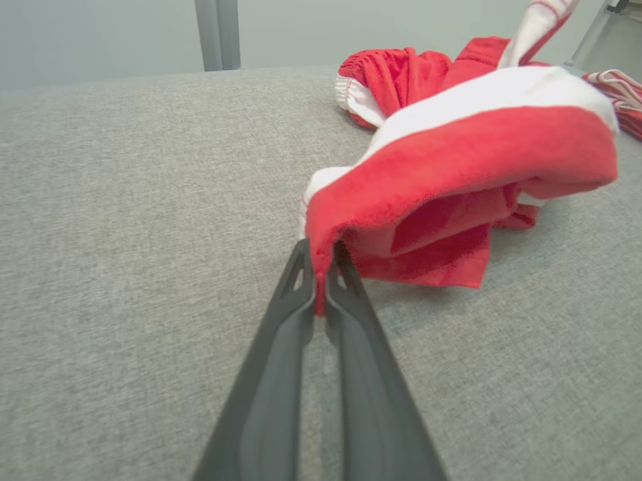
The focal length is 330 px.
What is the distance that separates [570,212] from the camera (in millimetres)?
201

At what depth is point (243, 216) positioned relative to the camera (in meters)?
0.16

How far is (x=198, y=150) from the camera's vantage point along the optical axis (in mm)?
189

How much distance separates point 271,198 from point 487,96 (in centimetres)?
10.4

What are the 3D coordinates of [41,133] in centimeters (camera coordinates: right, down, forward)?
(-16.8, -6.4, 18.5)

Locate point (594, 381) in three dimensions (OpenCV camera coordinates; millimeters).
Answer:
(110, 57, 133)

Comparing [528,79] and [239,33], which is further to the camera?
[239,33]

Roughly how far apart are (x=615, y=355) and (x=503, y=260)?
5.9cm

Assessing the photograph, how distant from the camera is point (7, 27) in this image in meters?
0.41

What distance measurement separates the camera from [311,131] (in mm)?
217

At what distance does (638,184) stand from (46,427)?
1.181 feet

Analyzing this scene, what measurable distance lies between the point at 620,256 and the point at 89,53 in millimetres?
690

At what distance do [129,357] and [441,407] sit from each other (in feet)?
0.36

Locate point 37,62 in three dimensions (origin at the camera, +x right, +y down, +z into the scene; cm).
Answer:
(-43.6, -27.4, 46.4)

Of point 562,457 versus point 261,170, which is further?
point 261,170

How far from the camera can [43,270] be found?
12.6 centimetres

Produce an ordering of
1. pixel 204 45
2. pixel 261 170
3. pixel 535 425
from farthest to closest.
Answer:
pixel 204 45, pixel 261 170, pixel 535 425

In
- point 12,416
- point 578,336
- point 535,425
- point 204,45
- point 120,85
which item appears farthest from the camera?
point 204,45

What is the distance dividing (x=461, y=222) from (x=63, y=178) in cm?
18.9

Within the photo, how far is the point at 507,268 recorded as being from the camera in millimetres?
164

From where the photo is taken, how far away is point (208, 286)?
0.13 metres

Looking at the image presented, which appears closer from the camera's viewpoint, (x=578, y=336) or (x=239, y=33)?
(x=578, y=336)

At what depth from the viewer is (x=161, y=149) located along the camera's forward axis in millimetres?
186
